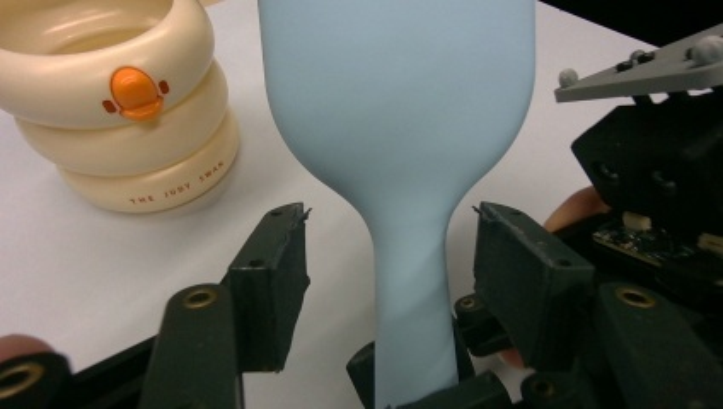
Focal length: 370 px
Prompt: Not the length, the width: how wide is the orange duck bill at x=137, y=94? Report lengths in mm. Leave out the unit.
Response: 16

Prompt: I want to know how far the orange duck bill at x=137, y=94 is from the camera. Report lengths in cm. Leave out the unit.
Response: 15.4

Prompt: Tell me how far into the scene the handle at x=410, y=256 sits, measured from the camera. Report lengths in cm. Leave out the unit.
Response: 9.1

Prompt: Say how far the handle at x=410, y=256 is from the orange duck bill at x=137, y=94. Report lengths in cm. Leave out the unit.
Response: 13.6

